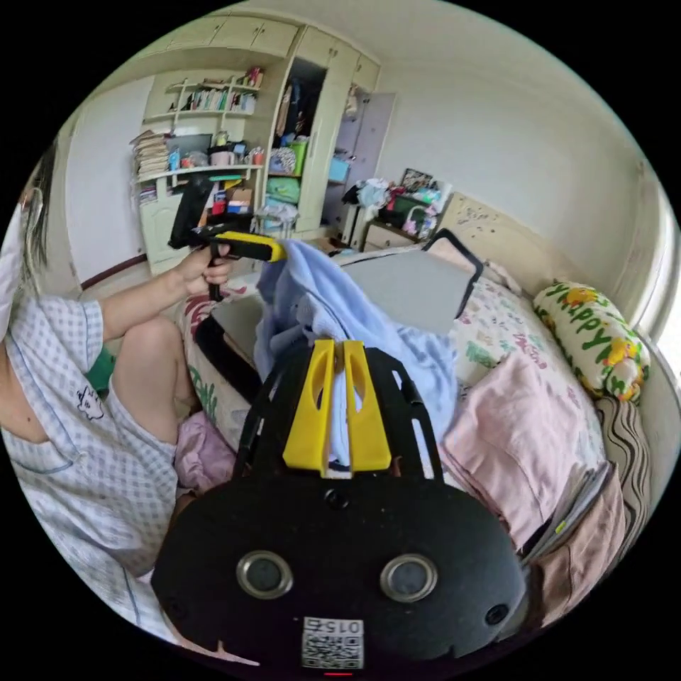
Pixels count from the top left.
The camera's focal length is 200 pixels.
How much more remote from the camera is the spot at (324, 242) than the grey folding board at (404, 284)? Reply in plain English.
Close to 1.32 m.
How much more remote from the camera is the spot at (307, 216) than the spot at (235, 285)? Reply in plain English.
Close to 1.67 m.
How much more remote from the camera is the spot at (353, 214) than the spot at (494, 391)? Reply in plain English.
Close to 1.59 m.
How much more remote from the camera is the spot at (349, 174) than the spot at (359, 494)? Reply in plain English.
Close to 2.08 m.
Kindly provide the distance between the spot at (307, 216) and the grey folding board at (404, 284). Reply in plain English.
Roughly 2.07 m in a straight line.
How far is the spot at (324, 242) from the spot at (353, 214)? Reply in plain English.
0.46 m or so.
